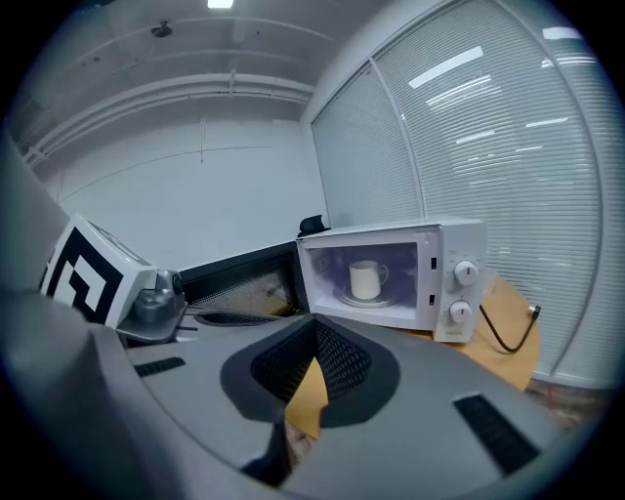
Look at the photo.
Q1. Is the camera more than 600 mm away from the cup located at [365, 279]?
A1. No.

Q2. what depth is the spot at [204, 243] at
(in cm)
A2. Depth: 144.3 cm.

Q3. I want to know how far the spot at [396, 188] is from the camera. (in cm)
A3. Approximately 98.8 cm.

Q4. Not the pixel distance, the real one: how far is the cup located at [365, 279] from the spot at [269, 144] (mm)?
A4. roughly 2142 mm

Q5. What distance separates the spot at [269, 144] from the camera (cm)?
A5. Maybe 172.7 cm.

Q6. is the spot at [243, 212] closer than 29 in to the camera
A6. No.

